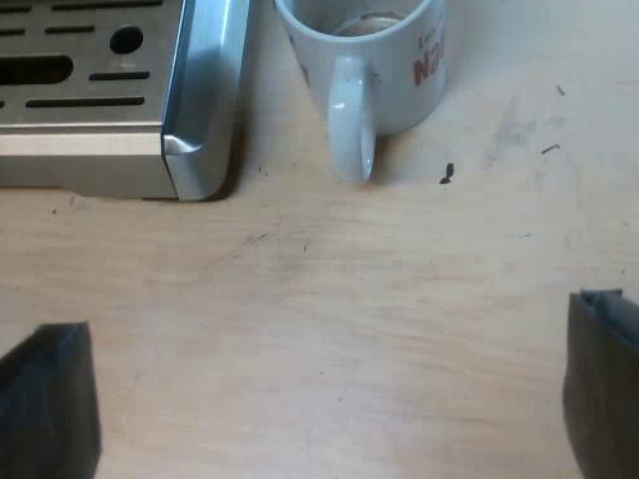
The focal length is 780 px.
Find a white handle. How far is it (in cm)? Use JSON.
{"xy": [349, 107], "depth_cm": 35.9}
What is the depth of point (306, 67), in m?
0.40
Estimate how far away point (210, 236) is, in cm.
43.1
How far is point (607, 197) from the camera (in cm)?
40.3
